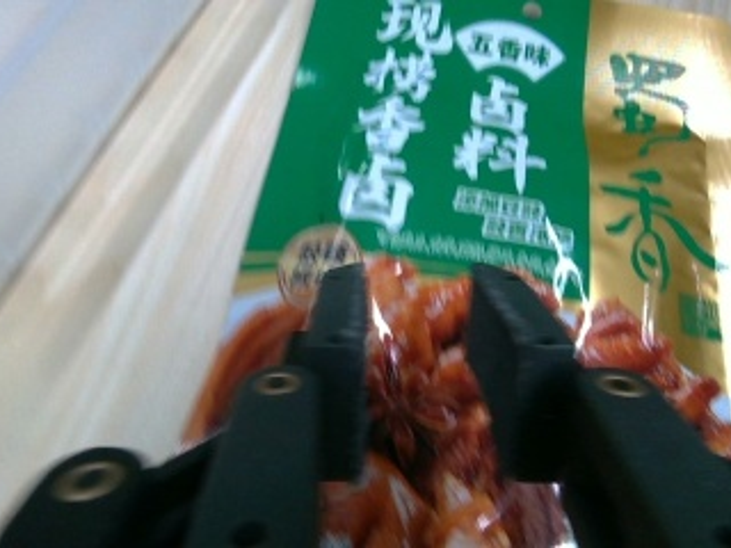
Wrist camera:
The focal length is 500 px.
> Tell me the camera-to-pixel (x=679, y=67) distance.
18.8 cm
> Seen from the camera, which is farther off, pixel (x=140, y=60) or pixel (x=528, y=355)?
pixel (x=140, y=60)
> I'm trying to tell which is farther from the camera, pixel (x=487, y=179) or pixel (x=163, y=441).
pixel (x=487, y=179)
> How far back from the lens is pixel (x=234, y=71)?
18.7 cm
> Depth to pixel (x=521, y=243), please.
14.9 cm
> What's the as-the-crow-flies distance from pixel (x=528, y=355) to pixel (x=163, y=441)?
10.4 cm
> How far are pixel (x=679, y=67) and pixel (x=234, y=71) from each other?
17.1 cm
